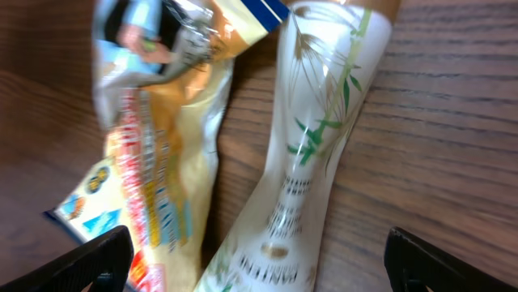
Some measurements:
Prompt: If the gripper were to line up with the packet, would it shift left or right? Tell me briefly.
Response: Left, I think.

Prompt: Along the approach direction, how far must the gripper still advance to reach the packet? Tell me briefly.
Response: 4.0 cm.

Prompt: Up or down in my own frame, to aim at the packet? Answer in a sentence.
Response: Shift up, then it points at the packet.

